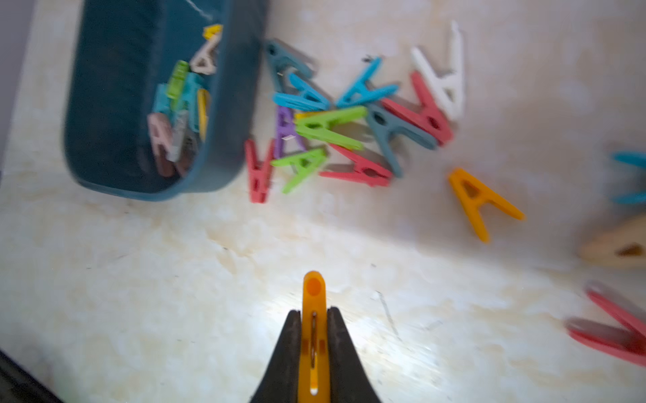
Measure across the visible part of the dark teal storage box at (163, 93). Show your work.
Actual size ~ 16.5 cm
Endpoints: (72, 81), (253, 106)
Apparent size = sqrt((253 - 72)**2 + (106 - 81)**2) = 183 px
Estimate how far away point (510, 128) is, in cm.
16.0
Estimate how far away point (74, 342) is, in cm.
27.7
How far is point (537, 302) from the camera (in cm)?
14.9
